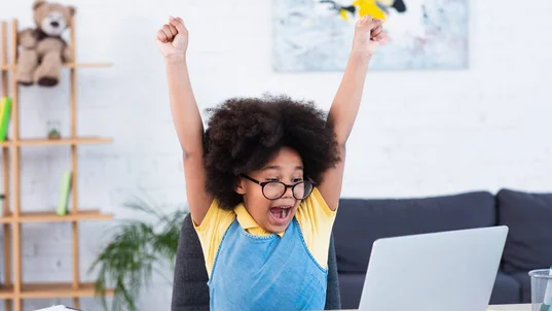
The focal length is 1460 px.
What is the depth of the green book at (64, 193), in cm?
527.7
